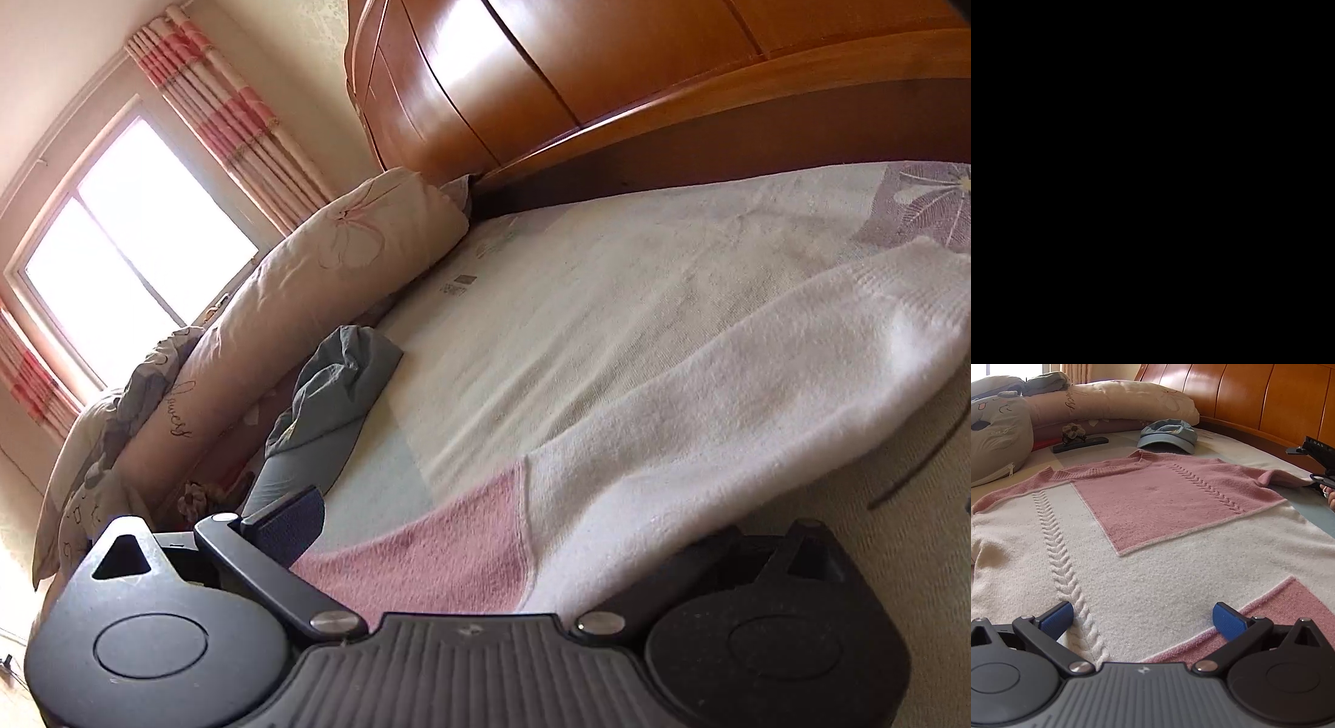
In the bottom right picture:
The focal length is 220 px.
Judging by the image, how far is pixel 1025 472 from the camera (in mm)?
392

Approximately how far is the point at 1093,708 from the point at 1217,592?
142mm

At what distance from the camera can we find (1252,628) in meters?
0.08

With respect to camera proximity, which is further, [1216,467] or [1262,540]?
[1216,467]

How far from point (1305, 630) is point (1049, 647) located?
0.11 metres

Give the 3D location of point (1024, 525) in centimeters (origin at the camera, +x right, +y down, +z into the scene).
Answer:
(-15.7, -2.6, 22.8)

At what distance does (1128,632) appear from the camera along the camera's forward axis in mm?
135

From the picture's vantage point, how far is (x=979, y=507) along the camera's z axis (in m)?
0.26

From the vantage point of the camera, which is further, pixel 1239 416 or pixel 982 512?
pixel 1239 416

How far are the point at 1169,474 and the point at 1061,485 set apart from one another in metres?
0.18

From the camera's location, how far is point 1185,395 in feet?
2.73

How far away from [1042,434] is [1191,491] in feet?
1.86

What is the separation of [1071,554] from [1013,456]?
1.234 ft

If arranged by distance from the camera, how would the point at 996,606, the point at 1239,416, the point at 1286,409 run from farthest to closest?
1. the point at 1239,416
2. the point at 1286,409
3. the point at 996,606

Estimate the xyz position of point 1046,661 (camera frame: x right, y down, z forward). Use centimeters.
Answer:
(-3.6, 3.9, 5.9)

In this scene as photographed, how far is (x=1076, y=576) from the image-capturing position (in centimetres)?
17.3

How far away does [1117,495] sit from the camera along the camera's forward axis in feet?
0.96

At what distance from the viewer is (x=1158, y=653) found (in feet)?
0.41

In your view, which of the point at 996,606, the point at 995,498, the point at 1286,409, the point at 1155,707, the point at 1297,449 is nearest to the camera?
the point at 1155,707

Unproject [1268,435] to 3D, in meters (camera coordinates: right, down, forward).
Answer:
(0.457, -0.437, 0.676)

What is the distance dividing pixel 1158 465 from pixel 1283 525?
25.1 centimetres

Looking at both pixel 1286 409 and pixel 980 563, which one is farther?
pixel 1286 409

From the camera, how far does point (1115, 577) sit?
17.4 cm
